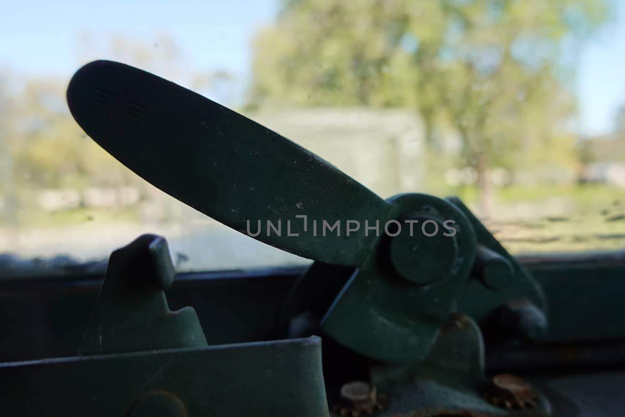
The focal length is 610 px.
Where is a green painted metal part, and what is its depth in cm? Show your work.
Pixel: (299, 195)
Endpoints: (74, 79), (540, 305)
Size in the image = √((540 − 74)² + (305 − 79)²) = 518 px
True size ≈ 14.1 cm
Distance from the camera = focal length × true size / size in the image = 610 × 14.1 / 518 = 16.6 cm
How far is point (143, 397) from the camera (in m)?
0.150
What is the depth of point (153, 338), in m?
0.162
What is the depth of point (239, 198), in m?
0.159
